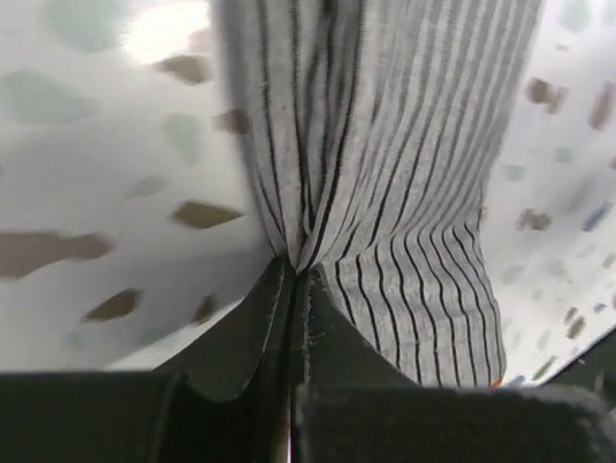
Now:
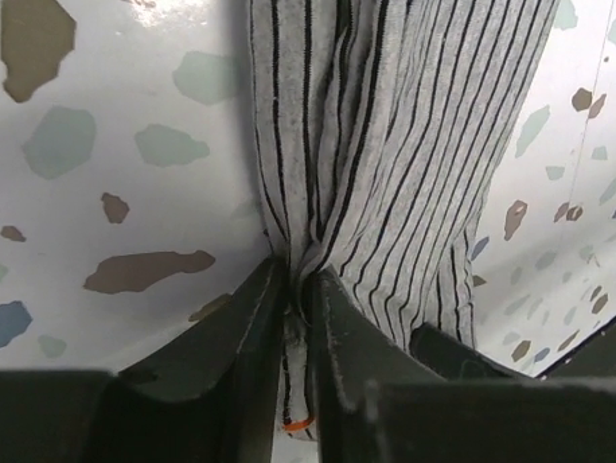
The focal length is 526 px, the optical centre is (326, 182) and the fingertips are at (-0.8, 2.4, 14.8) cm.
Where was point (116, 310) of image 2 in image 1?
out of view
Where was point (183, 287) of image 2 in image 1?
[74, 278]
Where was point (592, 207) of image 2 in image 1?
[559, 217]
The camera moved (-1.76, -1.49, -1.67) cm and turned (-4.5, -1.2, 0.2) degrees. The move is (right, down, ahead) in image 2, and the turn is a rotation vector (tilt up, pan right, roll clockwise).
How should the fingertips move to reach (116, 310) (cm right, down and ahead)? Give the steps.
In image 1: out of view, so can't triangulate
Estimated depth ≈ 12.9 cm
Right of the camera = (x - centre x) * depth / focal length = (116 - 326) * 12.9 / 526 = -5.2 cm
Down from the camera = (y - centre y) * depth / focal length = (310 - 182) * 12.9 / 526 = 3.1 cm
From the fingertips = (right, down, depth) - fingertips = (-5.2, 3.1, 12.9) - (-0.8, 2.4, 14.8) = (-4.4, 0.7, -1.9) cm
Between the fingers? maybe
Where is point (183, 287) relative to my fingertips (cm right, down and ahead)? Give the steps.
In image 1: (74, 278)
Lens distortion: small
Corrected for the turn = (74, 278) rotated by (4.5, 1.2, -0.2) degrees = (90, 236)
Disparity in x = 90 - 183 = -93 px
Pixels from centre = 90 - 326 = -236 px
Depth = (focal length * move right - pixels from centre * move ahead) / disparity = (526 * (-1.76) - (-236) * (-1.67)) / (-93) = (-925.76 - 394.12) / (-93) = -1319.88 / (-93) = 14.2 cm
Right of the camera = (x - centre x) * depth / focal length = (183 - 326) * 14.2 / 526 = -3.9 cm
Down from the camera = (y - centre y) * depth / focal length = (287 - 182) * 14.2 / 526 = 2.8 cm
From the fingertips = (right, down, depth) - fingertips = (-3.9, 2.8, 14.2) - (-0.8, 2.4, 14.8) = (-3.1, 0.4, -0.6) cm
Between the fingers? maybe
